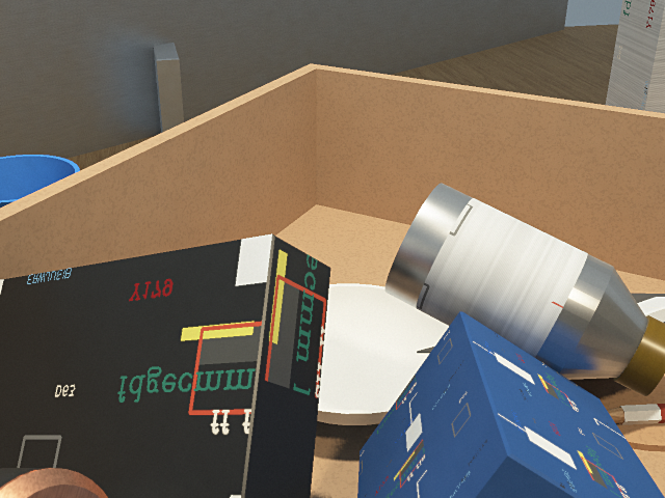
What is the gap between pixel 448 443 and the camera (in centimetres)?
24.5

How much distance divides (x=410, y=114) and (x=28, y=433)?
381 millimetres

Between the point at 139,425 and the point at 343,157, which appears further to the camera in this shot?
the point at 343,157

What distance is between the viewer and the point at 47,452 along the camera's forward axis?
13.00 inches

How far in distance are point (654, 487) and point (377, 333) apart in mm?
259

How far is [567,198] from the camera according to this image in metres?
0.591

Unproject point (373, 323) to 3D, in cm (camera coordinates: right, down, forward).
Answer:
(2.5, 4.6, 50.5)

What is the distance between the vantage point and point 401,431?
29.8 centimetres

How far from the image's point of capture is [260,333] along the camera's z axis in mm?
289

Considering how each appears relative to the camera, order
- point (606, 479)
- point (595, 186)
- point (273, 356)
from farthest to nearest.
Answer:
point (595, 186), point (273, 356), point (606, 479)

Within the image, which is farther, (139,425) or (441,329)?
(441,329)

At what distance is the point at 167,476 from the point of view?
0.290m

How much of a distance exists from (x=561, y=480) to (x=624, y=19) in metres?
0.597

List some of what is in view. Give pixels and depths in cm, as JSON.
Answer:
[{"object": "bottle", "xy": [526, 292], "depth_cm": 31.6}]

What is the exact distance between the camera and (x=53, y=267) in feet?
1.405

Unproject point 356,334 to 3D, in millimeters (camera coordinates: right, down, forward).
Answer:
(15, 53, 503)

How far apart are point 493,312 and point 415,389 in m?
0.043

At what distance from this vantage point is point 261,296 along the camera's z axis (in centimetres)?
29.5
